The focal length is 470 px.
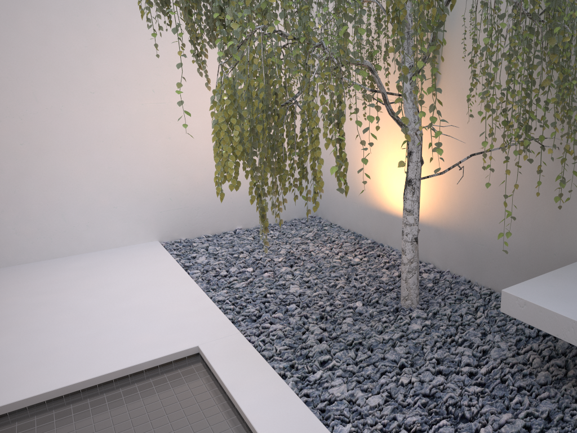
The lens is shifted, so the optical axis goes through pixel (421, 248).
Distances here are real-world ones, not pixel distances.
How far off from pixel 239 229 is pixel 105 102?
1.45 m

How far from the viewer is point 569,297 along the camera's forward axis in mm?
1957

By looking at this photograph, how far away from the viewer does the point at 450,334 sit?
2.52 meters

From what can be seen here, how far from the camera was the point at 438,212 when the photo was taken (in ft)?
11.0

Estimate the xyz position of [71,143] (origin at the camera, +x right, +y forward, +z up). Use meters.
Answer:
(-2.63, 3.54, 0.78)

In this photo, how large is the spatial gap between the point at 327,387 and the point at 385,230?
2009 mm

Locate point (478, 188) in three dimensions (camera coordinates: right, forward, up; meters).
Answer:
(0.35, 3.00, 0.38)

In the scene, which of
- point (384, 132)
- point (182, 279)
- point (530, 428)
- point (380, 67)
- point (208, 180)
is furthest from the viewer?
point (208, 180)

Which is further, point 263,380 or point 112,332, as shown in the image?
point 112,332

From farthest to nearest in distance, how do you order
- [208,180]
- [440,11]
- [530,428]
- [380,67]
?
[208,180]
[380,67]
[530,428]
[440,11]

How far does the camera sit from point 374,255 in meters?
3.74

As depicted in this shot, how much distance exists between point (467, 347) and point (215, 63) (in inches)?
130

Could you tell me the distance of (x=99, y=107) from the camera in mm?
3586

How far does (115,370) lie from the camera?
2168mm

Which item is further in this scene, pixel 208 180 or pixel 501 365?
pixel 208 180

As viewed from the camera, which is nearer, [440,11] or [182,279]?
[440,11]

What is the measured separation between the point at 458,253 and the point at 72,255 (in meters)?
3.02

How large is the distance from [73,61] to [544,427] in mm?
3985

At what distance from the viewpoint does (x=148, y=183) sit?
3917 millimetres

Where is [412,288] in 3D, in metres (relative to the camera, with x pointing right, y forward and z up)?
(-0.05, 2.79, -0.23)

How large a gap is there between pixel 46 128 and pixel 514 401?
3.76m

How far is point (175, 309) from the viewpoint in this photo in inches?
109

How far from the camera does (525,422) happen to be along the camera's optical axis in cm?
184
